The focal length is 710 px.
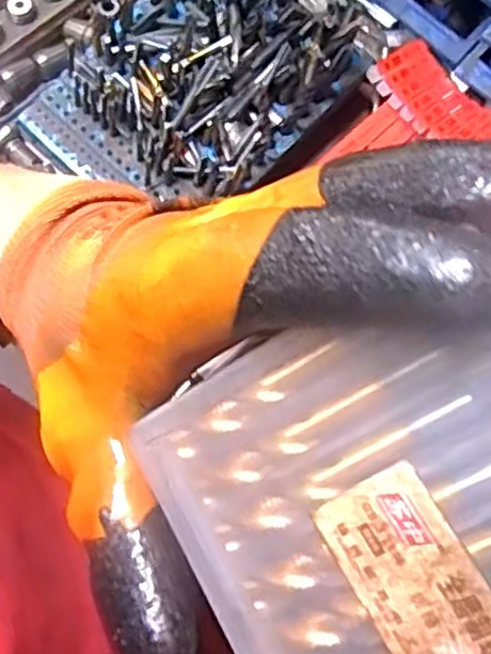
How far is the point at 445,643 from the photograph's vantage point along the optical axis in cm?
16.7

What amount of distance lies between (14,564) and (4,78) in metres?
0.54

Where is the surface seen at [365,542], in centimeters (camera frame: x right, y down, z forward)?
(2.3, 4.3, 17.0)

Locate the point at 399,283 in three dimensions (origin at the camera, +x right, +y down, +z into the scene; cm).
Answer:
(2.7, -0.9, 13.8)

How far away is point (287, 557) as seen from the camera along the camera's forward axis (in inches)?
7.22

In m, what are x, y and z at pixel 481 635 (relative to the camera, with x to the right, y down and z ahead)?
(0.044, 0.057, 0.165)

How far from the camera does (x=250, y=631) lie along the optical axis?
0.18 meters

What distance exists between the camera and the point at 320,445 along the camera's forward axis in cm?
17.8

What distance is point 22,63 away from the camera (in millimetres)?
705

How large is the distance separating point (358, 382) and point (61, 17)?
68.7cm

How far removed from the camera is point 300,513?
18.1cm

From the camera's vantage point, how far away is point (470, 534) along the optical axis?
16.9 centimetres

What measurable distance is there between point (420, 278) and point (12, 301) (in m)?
0.15

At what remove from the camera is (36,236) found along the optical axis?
9.25 inches

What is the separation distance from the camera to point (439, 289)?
0.447ft

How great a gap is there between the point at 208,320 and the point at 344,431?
0.04 metres
